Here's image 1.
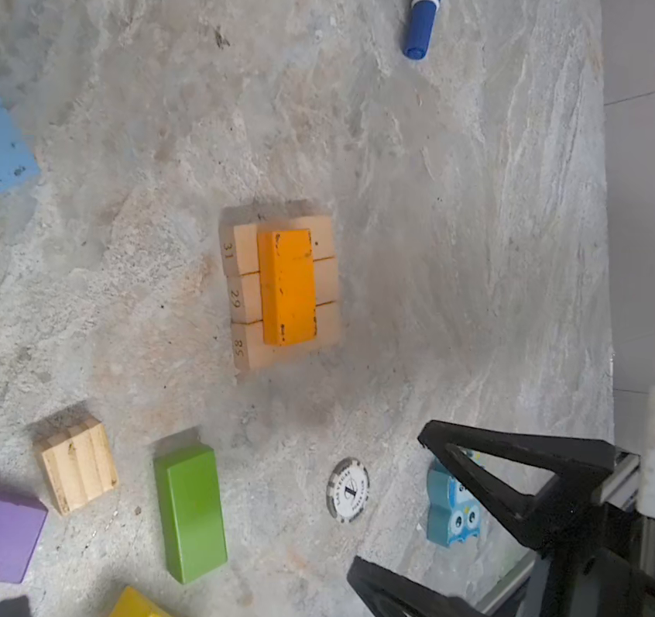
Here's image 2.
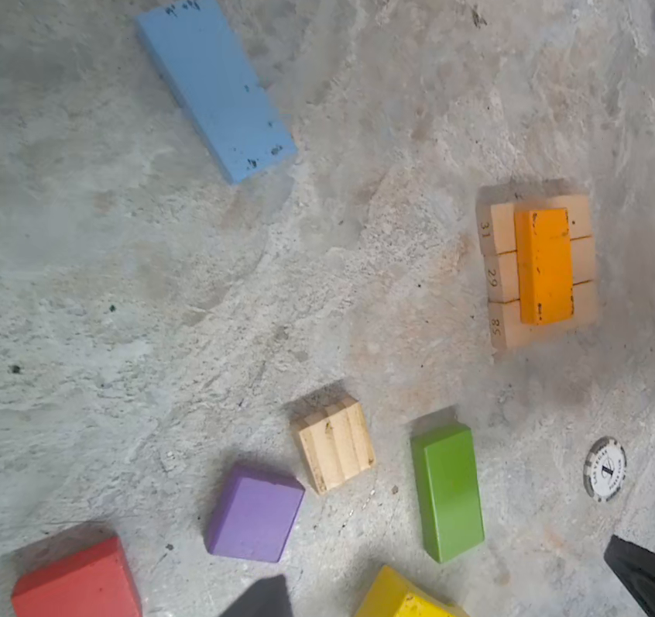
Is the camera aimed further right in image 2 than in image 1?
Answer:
no
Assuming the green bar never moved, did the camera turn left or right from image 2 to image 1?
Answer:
right
